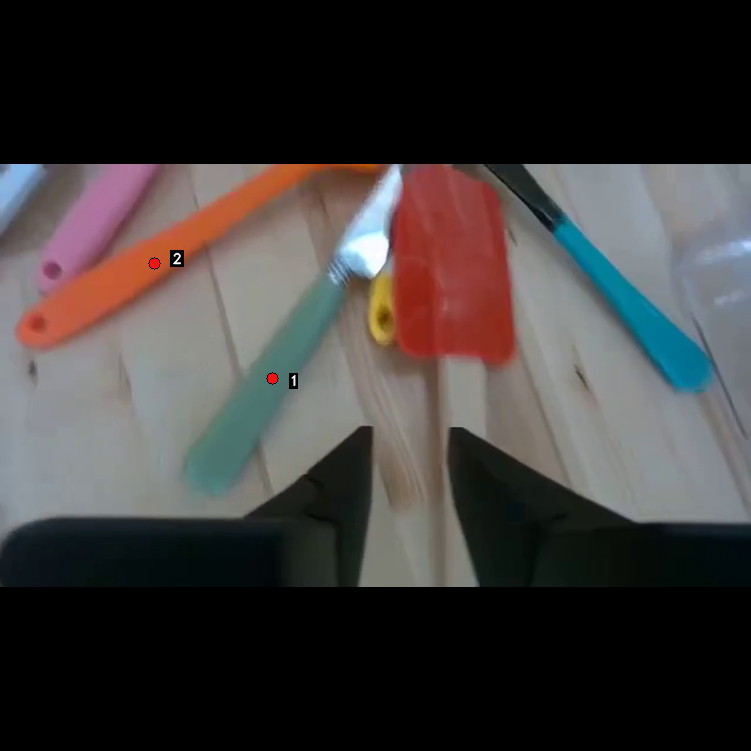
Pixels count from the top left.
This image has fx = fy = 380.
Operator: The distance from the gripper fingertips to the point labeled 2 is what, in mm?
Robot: 130 millimeters.
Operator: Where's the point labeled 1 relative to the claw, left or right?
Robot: Pretty sure it's left.
